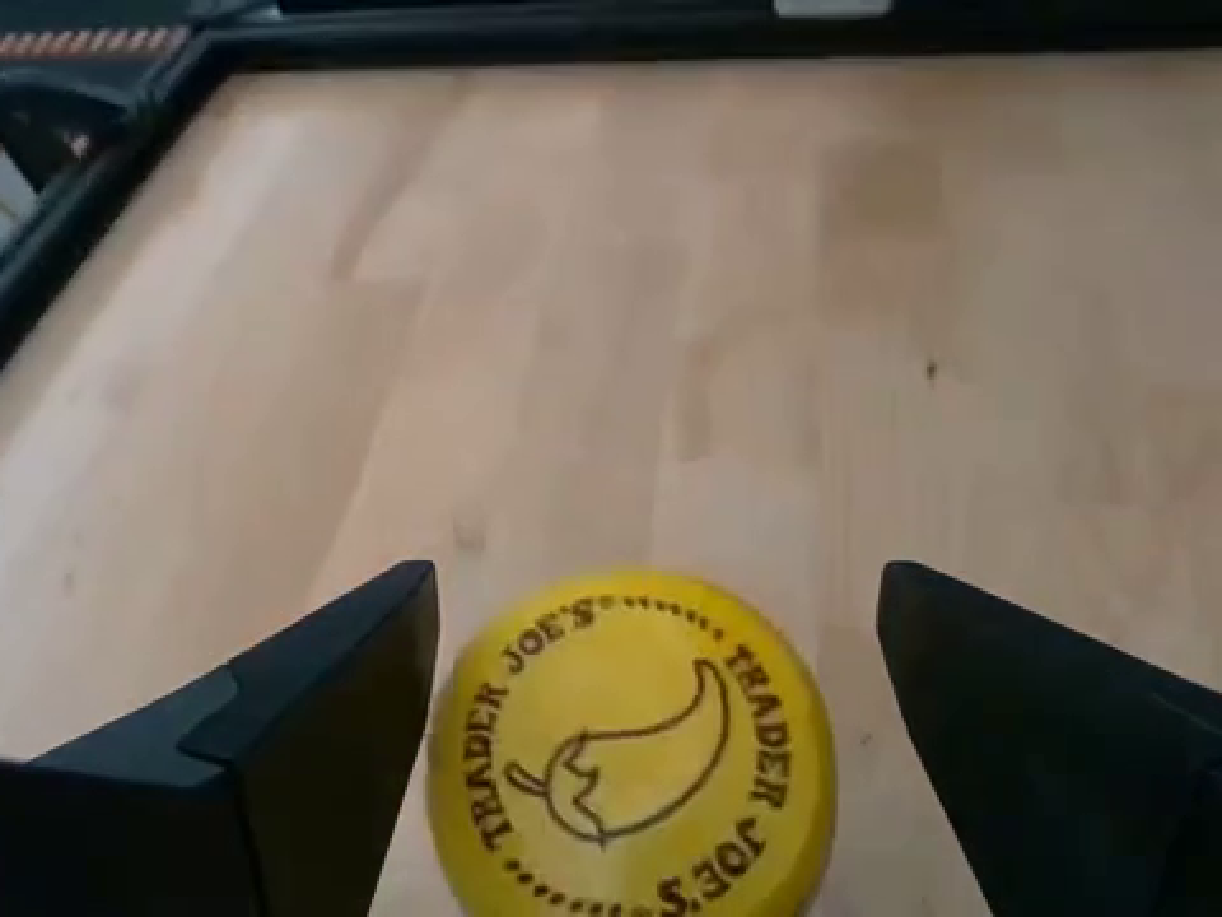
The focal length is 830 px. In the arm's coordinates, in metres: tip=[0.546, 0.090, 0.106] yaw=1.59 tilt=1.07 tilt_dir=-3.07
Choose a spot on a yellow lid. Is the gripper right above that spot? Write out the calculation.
Yellow lid: at (635, 762)
Spot straight below the gripper: (658, 610)
Gap right in the picture ≈ -0.003 m
Gap up in the picture ≈ -0.023 m
Picture right, in the arm's axes = (cos(yaw), sin(yaw)) = (cos(1.59), sin(1.59)) = (-0.019, 1.000)
Picture up, in the arm's axes = (-sin(yaw), cos(yaw)) = (-1.000, -0.019)
Move = gap right × picture right + gap up × picture up = -0.003 × (-0.019, 1.000) + (-0.023) × (-1.000, -0.019) = (0.023, -0.003) m
Target = tip + move = (0.546, 0.090) + (0.023, -0.003) = (0.569, 0.087) m
Length of the move = √(0.023² + (-0.003)²) = 0.023 m
Lined up (within 0.02 m)? 0.023 ≥ 0.02, so no
